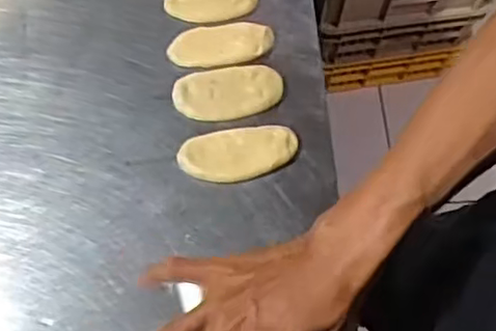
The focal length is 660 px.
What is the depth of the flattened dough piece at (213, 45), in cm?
70.3
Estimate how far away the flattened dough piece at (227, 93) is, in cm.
67.5
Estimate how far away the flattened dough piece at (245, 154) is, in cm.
65.1
